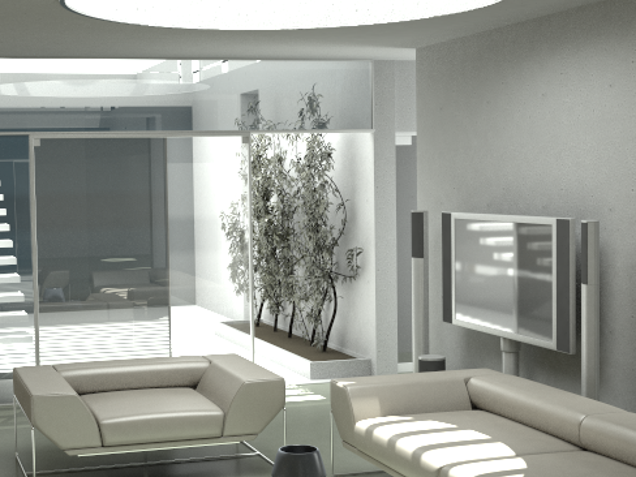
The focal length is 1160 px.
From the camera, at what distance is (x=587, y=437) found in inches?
219

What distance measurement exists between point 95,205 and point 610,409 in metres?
4.66

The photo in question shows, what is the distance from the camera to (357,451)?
20.7 feet

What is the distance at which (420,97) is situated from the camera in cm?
898

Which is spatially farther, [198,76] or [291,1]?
[198,76]

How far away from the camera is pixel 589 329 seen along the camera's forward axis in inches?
251

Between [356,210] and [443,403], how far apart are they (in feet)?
12.7

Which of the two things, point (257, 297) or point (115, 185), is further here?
point (257, 297)

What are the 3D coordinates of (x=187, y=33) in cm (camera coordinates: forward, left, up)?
(763, 87, 136)

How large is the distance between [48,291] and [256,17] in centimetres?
288

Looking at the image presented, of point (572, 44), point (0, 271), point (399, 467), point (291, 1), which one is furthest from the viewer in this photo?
point (0, 271)

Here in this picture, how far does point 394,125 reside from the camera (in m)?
9.90

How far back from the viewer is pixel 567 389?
7208 mm

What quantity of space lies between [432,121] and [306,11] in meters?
1.72

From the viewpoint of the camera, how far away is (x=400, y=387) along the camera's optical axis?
21.5 ft

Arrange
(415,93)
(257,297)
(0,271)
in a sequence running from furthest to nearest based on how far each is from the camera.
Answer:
(257,297) → (415,93) → (0,271)

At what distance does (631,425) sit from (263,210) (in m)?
6.82

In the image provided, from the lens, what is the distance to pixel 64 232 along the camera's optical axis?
892 centimetres

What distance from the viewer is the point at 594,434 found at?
217 inches

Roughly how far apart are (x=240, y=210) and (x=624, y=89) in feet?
12.2

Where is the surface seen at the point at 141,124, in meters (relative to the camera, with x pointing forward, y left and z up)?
(9.13, 1.41, 0.91)

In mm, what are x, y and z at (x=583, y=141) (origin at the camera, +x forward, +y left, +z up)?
(6967, -1550, 571)

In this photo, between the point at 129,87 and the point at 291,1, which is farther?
the point at 129,87
